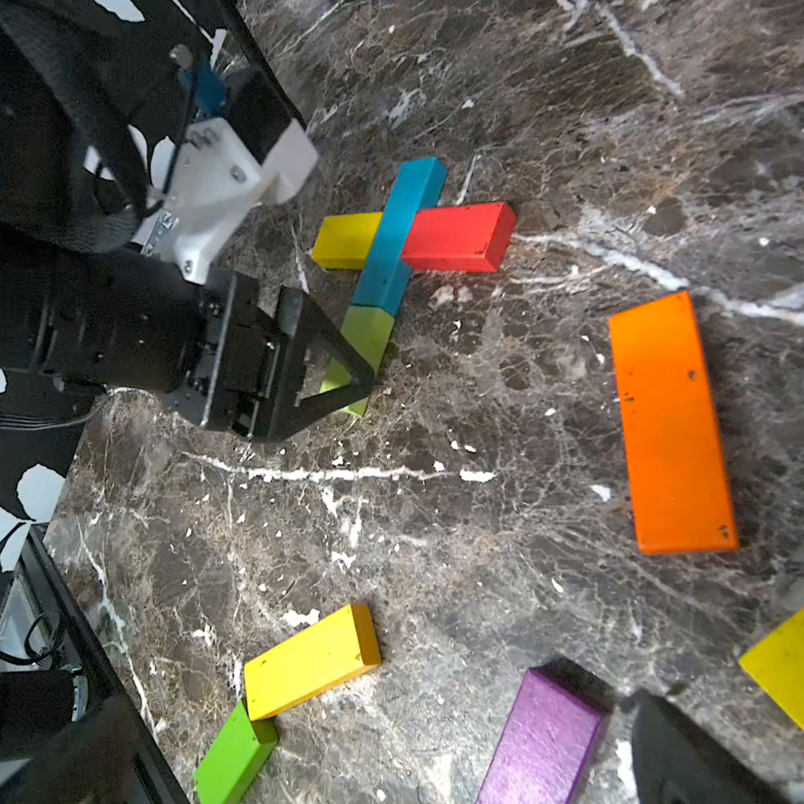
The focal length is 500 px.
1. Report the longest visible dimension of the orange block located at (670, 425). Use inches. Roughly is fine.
About 3 inches, I think.
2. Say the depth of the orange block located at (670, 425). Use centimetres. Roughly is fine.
Approximately 18 centimetres.
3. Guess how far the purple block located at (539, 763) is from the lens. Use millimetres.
I'd say 178 millimetres.
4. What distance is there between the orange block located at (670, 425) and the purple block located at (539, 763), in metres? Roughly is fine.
approx 0.12 metres
